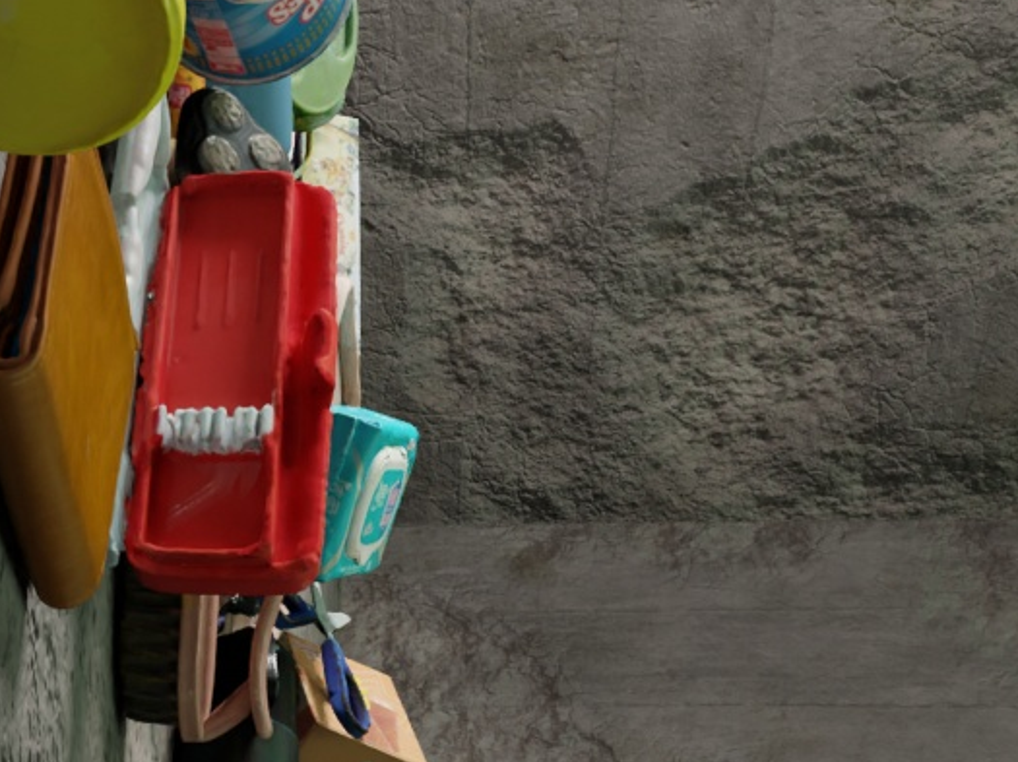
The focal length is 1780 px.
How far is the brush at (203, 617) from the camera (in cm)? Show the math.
Opposite edges: (230, 411), (230, 731)
True size across the line of sight ≈ 13.5 cm
Size in pixels = 731 - 411 = 320 px
Depth = focal length · true size / size in pixels = 1780 · 13.5 / 320 = 75.1 cm
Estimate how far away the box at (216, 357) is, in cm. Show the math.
Opposite edges: (254, 167), (219, 597)
True size across the line of sight ≈ 16.7 cm
Size in pixels = √((254 - 219)² + (597 - 167)²) = 431 px
Depth = focal length · true size / size in pixels = 1780 · 16.7 / 431 = 69.0 cm
